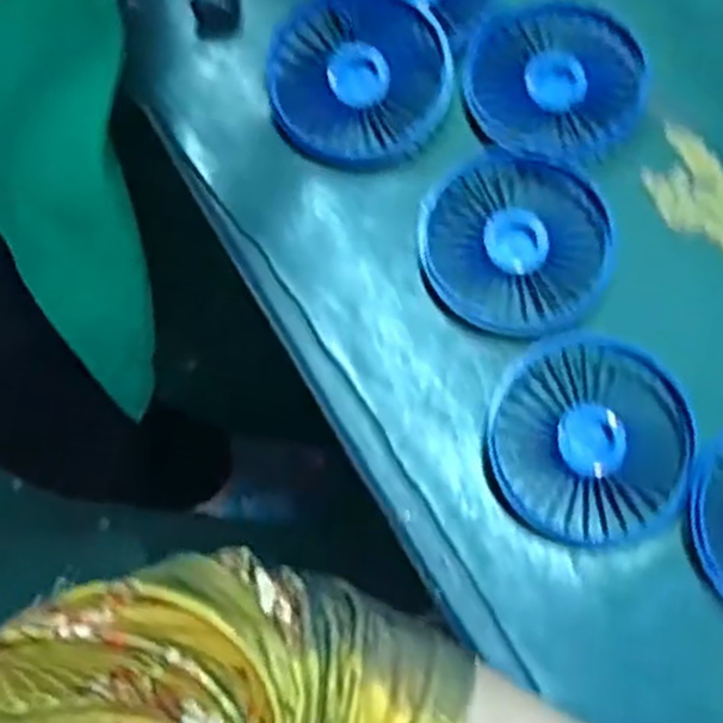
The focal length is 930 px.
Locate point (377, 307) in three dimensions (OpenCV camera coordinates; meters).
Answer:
(0.008, -0.025, 0.433)

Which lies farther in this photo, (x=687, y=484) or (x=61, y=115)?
(x=61, y=115)

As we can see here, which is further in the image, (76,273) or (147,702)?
(76,273)

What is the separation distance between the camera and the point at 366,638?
33.4 cm

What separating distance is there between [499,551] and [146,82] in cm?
28.7

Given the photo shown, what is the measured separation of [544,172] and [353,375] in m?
0.13

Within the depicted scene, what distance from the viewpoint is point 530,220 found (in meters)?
0.43

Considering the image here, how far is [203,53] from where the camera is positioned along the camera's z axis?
1.574 ft

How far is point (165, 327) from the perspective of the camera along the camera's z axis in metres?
1.06

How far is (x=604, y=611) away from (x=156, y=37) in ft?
1.15

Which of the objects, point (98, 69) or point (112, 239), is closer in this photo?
point (98, 69)

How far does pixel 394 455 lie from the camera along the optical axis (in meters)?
0.41

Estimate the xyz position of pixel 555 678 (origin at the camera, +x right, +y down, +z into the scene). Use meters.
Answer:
(0.080, 0.130, 0.380)

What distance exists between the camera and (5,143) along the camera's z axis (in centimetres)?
43.9

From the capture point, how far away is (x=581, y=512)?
39.4cm

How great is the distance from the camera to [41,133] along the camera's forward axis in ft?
1.48

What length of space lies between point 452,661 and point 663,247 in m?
0.22

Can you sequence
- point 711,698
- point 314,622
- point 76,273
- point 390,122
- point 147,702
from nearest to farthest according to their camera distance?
1. point 147,702
2. point 314,622
3. point 711,698
4. point 390,122
5. point 76,273

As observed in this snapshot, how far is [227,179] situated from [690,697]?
12.29 inches

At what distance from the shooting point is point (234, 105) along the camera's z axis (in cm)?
47.5

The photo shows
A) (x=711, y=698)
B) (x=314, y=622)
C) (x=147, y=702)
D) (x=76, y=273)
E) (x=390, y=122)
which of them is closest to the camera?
(x=147, y=702)

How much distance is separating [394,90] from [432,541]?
21.6 cm

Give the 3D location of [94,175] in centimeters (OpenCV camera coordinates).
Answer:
(-13.9, -9.7, 49.1)
